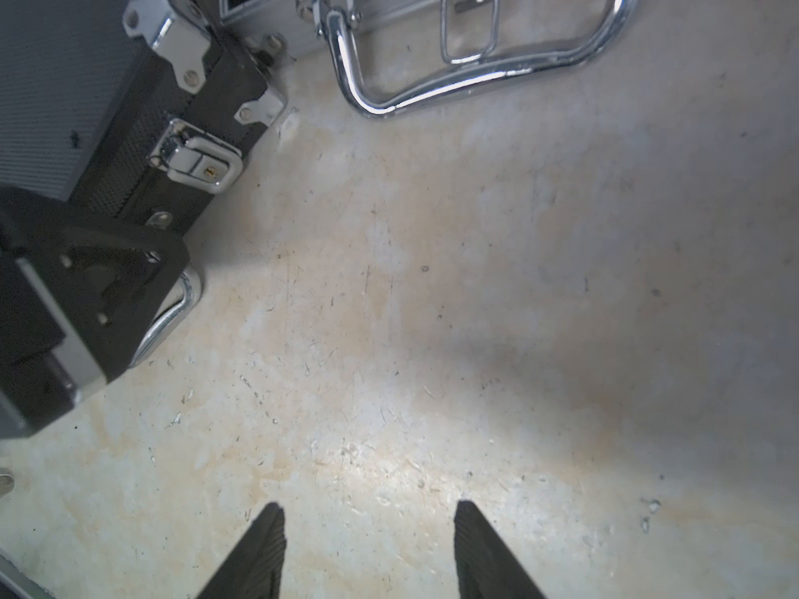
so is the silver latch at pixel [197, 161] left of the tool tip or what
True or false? true
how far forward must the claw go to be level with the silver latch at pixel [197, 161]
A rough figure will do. 11 cm
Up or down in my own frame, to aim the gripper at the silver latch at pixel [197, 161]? up
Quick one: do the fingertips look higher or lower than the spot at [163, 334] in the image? lower
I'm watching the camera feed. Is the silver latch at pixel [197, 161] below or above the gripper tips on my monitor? above
